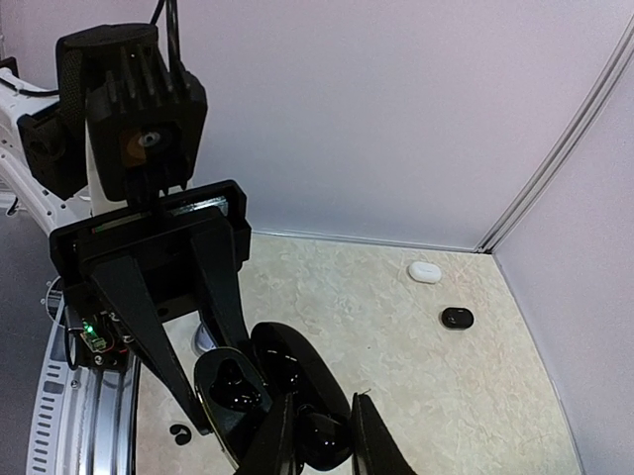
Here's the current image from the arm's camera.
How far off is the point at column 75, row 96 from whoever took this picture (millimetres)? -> 144
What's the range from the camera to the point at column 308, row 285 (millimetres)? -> 527
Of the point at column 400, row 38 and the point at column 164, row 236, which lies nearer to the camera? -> point at column 164, row 236
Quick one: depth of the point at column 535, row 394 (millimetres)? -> 488
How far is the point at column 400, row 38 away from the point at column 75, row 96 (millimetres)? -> 419
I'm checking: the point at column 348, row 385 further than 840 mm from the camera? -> Nope.
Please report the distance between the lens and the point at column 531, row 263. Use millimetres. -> 644
